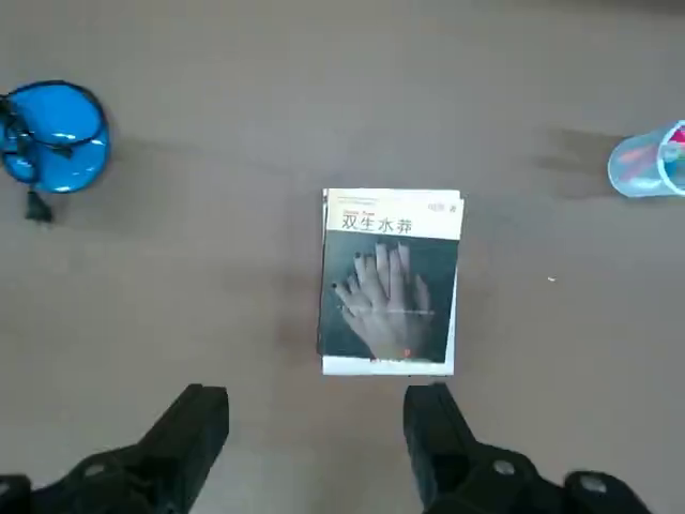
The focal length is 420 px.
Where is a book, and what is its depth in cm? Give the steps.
Position in the image: (391, 240)
Edge pixels: (387, 374), (393, 190)
Apparent span = sqrt((393 - 387)^2 + (374 - 190)^2) = 184 px
Real span ≈ 23.5 cm
Depth = focal length * real span / apparent span = 420 * 23.5 / 184 = 53.6 cm
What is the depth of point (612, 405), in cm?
60.3
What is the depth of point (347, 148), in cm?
54.9
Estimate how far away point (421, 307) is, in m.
0.53
